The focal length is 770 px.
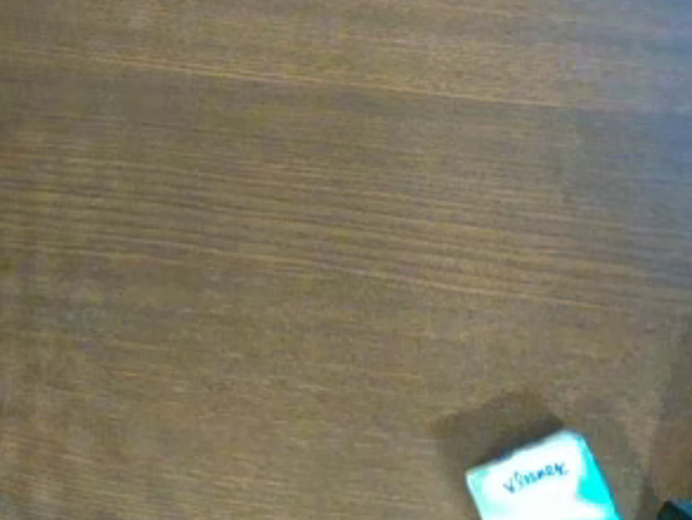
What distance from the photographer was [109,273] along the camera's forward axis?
0.394 meters

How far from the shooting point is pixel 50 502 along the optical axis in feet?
1.201

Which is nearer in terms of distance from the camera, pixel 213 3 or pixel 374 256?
pixel 374 256

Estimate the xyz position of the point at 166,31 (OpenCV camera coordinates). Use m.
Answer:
(-0.101, -0.128, 0.427)

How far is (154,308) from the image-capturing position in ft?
1.279

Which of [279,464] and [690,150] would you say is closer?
[279,464]

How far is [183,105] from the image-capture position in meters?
0.417

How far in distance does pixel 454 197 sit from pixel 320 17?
126 millimetres

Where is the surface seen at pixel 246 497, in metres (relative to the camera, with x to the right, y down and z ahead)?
(-0.049, 0.116, 0.368)

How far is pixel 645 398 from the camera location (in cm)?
38.2

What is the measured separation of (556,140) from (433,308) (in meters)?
0.111

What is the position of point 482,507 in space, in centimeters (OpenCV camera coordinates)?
(6.1, 11.1, 34.8)

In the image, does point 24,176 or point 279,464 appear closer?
point 279,464

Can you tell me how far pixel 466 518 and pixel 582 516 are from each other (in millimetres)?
55

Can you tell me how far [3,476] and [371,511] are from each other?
18.5cm

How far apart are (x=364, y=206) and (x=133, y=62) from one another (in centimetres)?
15.4

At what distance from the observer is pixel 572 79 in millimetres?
421

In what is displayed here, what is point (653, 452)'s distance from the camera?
0.376 meters

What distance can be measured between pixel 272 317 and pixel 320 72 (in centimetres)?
13.8

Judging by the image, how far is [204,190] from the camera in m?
0.405

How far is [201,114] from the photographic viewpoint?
416 millimetres
